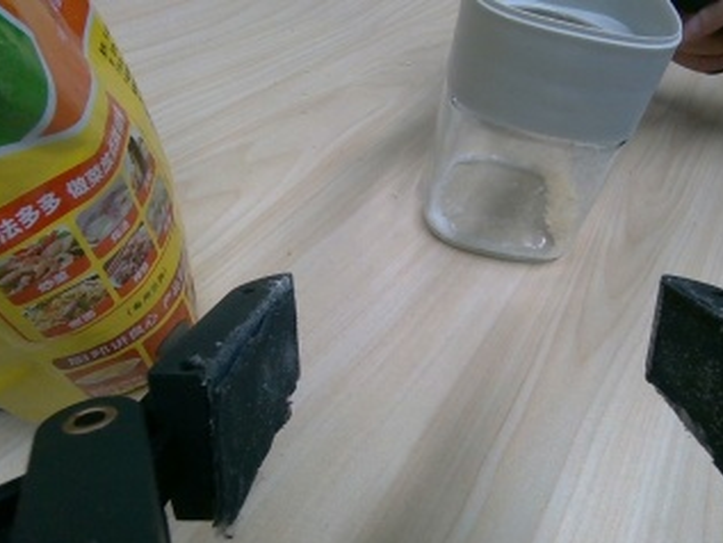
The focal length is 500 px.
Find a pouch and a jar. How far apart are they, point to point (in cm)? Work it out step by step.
Pouch: at (55, 192), depth: about 8.9 cm
Jar: at (530, 147), depth: about 17.6 cm
Offset across the image: about 10.8 cm
Depth offset = 17.6 - 8.9 = 8.7 cm
Straight-line distance = sqrt(offset across the image^2 + depth offset^2) = sqrt(10.8^2 + 8.7^2) = 13.9 cm
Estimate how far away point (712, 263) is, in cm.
24.7
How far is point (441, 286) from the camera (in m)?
0.209
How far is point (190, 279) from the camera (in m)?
0.151
